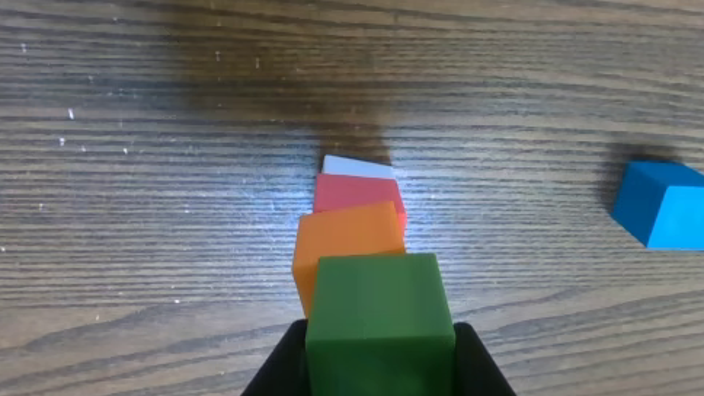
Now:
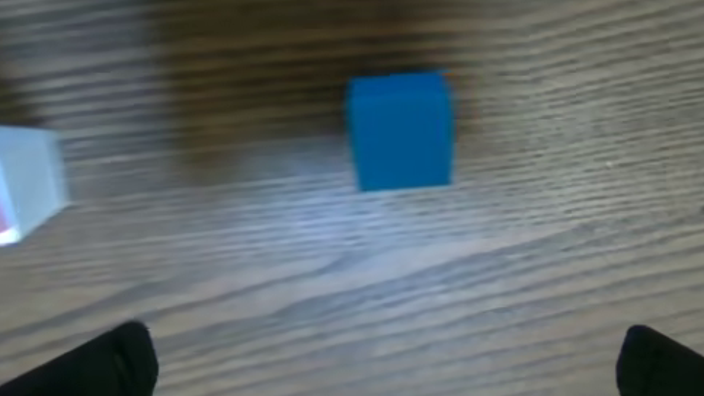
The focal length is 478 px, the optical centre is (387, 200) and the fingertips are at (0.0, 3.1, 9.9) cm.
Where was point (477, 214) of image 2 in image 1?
[672, 267]
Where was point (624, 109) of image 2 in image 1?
out of view
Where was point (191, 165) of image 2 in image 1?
[506, 208]
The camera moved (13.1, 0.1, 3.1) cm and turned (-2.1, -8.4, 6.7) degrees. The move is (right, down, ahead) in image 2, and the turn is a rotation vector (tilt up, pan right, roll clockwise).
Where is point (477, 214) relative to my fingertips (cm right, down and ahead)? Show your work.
In image 1: (672, 267)
Lens distortion: small
With the camera's turn undone = (672, 267) rotated by (2.1, 8.4, -6.7) degrees = (781, 214)
Disparity in x = 781 − 477 = 304 px
Pixels from centre = 781 − 387 = 394 px
Depth = (focal length × move right − pixels from centre × move ahead) ÷ disparity = (478 × 13.1 − 394 × 3.1) ÷ 304 = (6261.8 − 1221.4) ÷ 304 = 5040.4 ÷ 304 = 16.6 cm
Right of the camera = (x − centre x) × depth ÷ focal length = (477 − 387) × 16.6 ÷ 478 = 3.1 cm
Down from the camera = (y − centre y) × depth ÷ focal length = (214 − 200) × 16.6 ÷ 478 = 0.5 cm
Offset = (right, down, depth) − fingertips = (3.1, 0.5, 16.6) − (0.0, 3.1, 9.9) = (3.1, -2.6, 6.7) cm
Between the fingers? no
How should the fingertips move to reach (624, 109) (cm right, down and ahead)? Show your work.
In image 1: out of view, so can't triangulate
Estimated depth ≈ 14.8 cm
Right of the camera = (x − centre x) × depth ÷ focal length = (624 − 387) × 14.8 ÷ 478 = 7.3 cm
Down from the camera = (y − centre y) × depth ÷ focal length = (109 − 200) × 14.8 ÷ 478 = -2.8 cm
Offset = (right, down, depth) − fingertips = (7.3, -2.8, 14.8) − (0.0, 3.1, 9.9) = (7.3, -5.9, 4.9) cm
Between the fingers? no
